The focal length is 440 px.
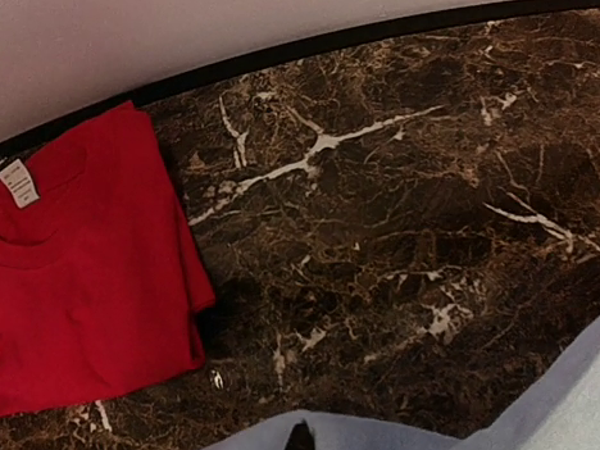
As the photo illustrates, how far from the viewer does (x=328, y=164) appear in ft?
1.091

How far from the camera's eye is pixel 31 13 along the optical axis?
0.871 ft

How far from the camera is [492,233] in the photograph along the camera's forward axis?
0.305m

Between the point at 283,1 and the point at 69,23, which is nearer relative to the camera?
the point at 69,23

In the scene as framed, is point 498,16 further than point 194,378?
Yes

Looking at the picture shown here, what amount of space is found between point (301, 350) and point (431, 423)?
0.105 meters

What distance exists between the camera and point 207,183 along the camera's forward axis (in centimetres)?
33.8

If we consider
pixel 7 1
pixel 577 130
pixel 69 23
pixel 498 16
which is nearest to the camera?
pixel 7 1

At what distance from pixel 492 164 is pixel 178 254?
0.811 ft

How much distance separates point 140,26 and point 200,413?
30.4 cm

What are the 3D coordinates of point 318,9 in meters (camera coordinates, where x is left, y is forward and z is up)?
(-0.016, 0.354, 0.188)

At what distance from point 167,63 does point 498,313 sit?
0.347m

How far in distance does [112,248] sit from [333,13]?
27.3 centimetres

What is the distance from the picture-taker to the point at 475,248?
30.4cm

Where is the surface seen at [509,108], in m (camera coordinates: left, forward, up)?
(-0.176, 0.331, 0.096)

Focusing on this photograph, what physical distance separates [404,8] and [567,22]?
17.1 centimetres

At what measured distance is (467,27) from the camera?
357 mm

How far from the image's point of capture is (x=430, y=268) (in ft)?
0.996

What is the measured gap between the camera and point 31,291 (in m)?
0.299

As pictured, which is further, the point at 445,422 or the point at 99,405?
the point at 99,405

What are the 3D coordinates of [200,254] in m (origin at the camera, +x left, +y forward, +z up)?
(0.074, 0.323, -0.022)

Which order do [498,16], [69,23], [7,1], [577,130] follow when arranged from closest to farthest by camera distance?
1. [7,1]
2. [69,23]
3. [577,130]
4. [498,16]

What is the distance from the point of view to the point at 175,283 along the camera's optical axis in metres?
0.295
